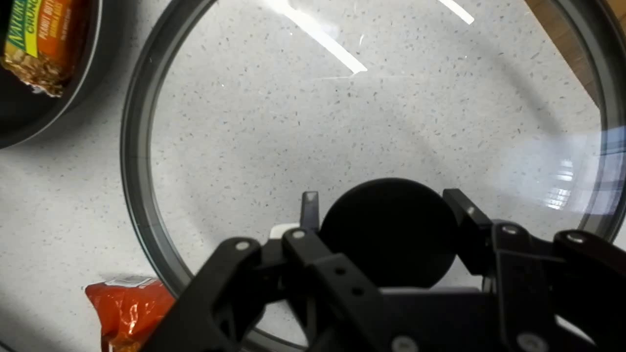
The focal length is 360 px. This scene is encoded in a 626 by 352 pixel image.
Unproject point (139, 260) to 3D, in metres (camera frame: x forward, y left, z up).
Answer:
(0.363, 0.180, -0.090)

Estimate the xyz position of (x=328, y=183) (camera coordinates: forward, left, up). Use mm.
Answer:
(310, -10, -10)

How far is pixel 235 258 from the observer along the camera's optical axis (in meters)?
0.109

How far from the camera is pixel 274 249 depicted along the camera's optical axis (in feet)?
0.404

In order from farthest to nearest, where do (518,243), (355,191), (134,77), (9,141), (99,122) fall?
(99,122)
(9,141)
(134,77)
(355,191)
(518,243)

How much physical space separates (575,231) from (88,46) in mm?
271

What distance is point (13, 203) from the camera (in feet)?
1.146

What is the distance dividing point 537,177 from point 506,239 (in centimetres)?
21.4

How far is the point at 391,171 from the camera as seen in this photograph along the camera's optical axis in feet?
0.985

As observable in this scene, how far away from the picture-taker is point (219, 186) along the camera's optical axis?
1.052ft

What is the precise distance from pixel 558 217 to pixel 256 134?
265 mm

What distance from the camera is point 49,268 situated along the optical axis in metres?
0.378

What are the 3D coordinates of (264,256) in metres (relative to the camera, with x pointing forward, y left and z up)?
(0.119, 0.017, -0.028)

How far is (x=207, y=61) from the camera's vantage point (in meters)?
0.279

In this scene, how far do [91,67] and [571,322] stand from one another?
0.281 metres

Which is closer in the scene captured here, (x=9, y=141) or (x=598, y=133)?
(x=9, y=141)

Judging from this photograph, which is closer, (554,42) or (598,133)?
(554,42)

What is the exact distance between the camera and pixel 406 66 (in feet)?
0.875

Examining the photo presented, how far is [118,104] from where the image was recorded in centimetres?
30.0

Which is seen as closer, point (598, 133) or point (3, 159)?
point (598, 133)

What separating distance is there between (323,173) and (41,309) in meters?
0.364

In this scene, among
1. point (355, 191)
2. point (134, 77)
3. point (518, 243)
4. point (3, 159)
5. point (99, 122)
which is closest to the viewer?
point (518, 243)

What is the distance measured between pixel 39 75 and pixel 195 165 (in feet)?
0.426
